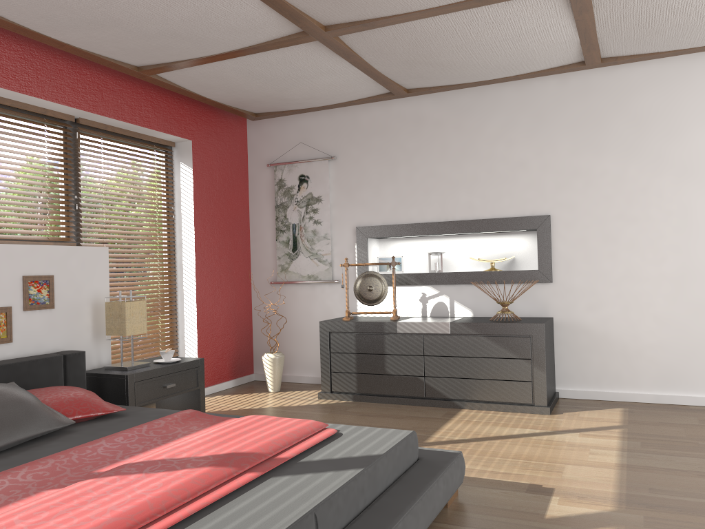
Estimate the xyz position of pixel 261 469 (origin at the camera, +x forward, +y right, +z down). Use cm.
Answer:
(207, -31, 70)

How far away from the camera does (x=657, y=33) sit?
141 inches

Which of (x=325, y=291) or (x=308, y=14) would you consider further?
(x=325, y=291)

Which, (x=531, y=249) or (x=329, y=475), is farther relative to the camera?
(x=531, y=249)

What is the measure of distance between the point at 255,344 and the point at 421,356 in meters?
1.90

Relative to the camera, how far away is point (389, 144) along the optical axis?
5.14 m

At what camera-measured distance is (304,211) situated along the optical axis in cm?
546

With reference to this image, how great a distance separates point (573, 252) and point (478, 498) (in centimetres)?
245

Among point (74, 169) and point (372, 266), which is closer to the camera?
point (74, 169)

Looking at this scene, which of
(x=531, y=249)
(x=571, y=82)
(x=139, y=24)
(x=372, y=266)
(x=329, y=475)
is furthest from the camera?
(x=372, y=266)

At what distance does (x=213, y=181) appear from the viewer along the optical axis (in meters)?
5.24

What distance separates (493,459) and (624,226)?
7.05 feet

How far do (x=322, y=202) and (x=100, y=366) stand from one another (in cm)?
231

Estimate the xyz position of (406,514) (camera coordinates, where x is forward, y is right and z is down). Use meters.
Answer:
(2.03, 0.18, 0.83)

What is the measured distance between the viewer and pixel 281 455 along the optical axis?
7.29ft

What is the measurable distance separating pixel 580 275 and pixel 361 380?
181cm

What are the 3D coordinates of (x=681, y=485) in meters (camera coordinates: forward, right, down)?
(2.71, 1.46, 0.98)

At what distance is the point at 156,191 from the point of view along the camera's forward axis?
15.9ft

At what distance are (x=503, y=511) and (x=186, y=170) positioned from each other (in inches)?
145

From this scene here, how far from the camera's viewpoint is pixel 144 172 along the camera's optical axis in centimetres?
483

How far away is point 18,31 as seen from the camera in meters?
3.35

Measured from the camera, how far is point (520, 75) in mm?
4397

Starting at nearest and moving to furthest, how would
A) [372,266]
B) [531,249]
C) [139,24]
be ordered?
[139,24], [531,249], [372,266]
